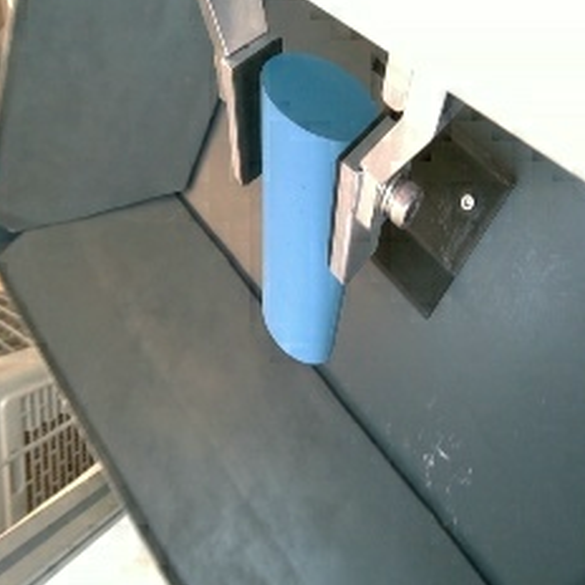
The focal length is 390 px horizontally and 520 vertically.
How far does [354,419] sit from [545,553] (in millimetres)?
184

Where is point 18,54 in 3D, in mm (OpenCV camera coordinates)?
(-283, -185, 392)

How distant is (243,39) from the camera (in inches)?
4.98

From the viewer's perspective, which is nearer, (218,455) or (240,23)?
(240,23)

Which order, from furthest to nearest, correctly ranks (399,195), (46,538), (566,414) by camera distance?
1. (46,538)
2. (566,414)
3. (399,195)

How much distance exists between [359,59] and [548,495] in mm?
336

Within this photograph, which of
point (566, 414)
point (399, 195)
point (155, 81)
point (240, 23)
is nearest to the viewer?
point (399, 195)

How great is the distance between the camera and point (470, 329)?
14.00 inches

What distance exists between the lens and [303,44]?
1.289 ft

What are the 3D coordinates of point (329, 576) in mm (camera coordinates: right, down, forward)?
(34, 197, 367)

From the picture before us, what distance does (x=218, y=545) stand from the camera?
37.3cm

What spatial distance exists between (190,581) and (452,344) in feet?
0.964

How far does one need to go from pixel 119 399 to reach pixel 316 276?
34.3cm

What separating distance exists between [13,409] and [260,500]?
776mm

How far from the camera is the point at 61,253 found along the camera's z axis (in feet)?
1.544

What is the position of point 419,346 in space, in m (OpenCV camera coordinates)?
(0.121, 0.039, 0.379)

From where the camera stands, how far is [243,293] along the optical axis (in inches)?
17.91

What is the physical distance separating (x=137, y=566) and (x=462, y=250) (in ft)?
1.394

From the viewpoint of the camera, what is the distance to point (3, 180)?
445mm

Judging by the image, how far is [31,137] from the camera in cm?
43.1

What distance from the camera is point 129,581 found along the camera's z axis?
1.407 feet

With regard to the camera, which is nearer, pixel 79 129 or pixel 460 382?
pixel 460 382

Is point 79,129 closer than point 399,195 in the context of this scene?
No
